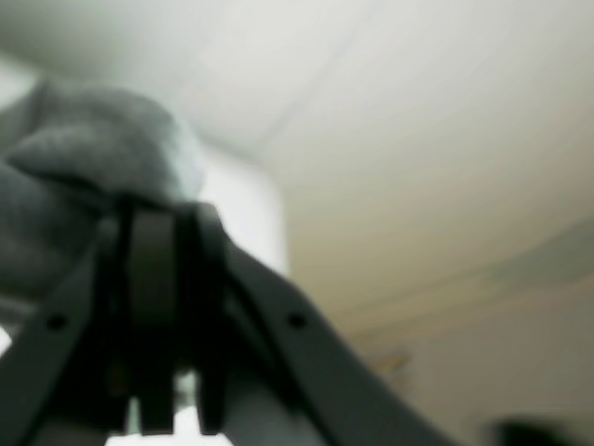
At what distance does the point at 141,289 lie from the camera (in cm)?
8.9

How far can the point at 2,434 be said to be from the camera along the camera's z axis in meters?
0.056

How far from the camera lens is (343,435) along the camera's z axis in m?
0.063

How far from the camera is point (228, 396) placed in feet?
0.320

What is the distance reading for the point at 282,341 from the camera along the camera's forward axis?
7.9 cm

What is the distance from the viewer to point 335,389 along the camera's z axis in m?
0.071

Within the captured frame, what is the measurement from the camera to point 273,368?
0.257 feet

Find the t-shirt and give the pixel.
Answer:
[94,150]
